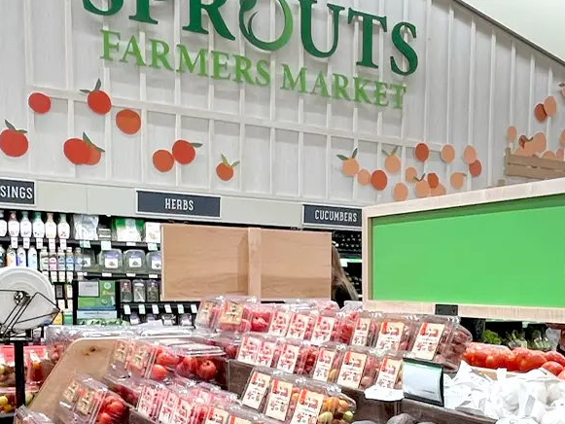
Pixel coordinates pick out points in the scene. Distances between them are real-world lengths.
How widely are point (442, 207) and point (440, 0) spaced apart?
7.38 meters

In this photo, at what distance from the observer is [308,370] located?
217 cm

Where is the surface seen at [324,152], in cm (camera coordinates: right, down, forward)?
(51, -70, 757)

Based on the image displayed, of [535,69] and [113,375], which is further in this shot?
[535,69]

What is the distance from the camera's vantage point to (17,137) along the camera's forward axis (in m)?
6.30

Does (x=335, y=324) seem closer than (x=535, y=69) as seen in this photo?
Yes

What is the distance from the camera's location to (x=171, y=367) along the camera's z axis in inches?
103

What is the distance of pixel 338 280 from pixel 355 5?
14.1ft

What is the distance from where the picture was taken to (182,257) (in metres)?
3.33

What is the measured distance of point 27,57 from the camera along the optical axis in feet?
21.0

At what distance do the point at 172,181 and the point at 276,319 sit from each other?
175 inches

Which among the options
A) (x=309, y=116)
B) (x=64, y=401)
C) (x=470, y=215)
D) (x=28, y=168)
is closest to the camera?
(x=470, y=215)

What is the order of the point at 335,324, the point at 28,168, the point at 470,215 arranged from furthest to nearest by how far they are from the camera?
the point at 28,168 → the point at 335,324 → the point at 470,215

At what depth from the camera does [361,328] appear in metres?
2.20

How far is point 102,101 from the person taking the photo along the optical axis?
6.62m

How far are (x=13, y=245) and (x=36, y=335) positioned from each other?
167cm

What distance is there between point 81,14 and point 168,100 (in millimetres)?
1113

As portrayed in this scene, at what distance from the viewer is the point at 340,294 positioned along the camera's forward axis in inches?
193

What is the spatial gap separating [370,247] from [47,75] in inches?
214

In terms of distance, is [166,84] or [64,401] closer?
[64,401]

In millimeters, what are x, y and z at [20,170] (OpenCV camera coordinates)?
(-2359, -365, 6286)

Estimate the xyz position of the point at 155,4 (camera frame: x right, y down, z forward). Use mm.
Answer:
(-1266, -2110, 6919)

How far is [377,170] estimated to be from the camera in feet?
25.6
